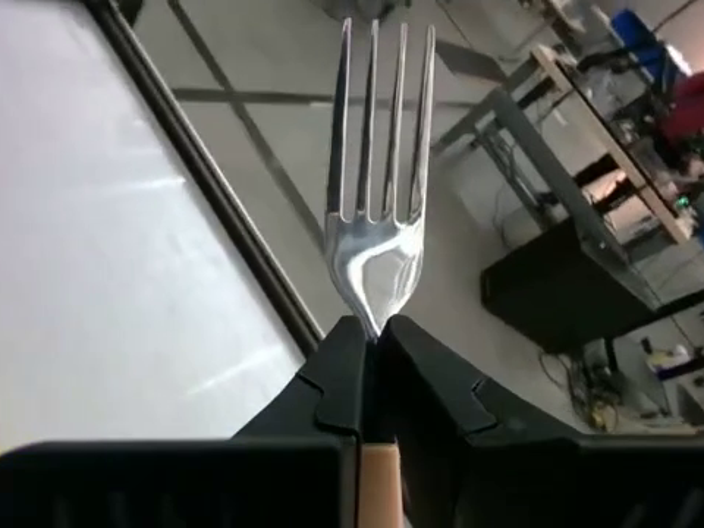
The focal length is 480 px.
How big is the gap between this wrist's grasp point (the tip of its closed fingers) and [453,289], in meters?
2.273

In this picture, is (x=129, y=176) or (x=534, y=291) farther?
(x=534, y=291)

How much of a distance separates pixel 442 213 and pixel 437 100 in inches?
46.36

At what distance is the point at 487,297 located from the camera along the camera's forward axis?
2417mm

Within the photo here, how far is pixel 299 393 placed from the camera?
7.0cm

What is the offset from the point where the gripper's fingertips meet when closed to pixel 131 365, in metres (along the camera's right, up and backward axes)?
(-0.186, -0.063, -0.270)

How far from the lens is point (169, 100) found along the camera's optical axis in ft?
1.789

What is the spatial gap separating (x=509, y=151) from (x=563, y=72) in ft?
2.185

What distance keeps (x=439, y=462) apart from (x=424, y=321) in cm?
202.4

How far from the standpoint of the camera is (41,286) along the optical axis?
0.368m

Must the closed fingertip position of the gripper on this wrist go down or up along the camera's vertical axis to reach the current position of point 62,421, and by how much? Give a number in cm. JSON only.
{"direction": "down", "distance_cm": 9.2}

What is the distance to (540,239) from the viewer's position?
2327 mm

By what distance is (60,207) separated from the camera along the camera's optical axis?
0.412 m

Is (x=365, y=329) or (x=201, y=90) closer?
(x=365, y=329)

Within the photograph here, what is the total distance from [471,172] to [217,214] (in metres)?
2.878

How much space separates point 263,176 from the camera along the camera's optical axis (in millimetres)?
1933

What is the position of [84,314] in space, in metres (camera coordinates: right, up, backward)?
(-0.215, -0.041, -0.377)

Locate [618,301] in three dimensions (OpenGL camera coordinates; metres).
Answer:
(1.254, -0.176, -2.260)

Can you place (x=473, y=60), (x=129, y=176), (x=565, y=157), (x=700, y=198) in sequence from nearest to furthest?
(x=129, y=176) < (x=700, y=198) < (x=565, y=157) < (x=473, y=60)

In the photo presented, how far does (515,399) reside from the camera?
0.071 metres

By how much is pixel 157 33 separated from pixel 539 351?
7.789 ft

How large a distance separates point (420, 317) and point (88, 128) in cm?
172.0

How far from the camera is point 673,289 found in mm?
2811

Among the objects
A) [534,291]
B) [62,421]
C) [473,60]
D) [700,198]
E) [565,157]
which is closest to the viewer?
[62,421]

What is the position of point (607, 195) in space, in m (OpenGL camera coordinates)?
(1.452, 0.387, -2.722)

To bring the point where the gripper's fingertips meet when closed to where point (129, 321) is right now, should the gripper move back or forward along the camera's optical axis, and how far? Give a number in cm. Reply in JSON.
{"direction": "forward", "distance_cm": 28.8}

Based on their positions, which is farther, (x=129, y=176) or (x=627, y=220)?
(x=627, y=220)
